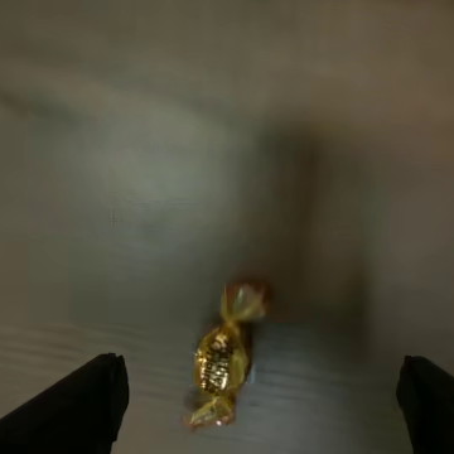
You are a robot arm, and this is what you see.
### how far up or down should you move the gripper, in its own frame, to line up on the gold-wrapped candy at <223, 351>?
Down by 24 millimetres

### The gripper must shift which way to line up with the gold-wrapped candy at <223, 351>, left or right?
Left

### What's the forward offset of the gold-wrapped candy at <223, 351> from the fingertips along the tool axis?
26 millimetres

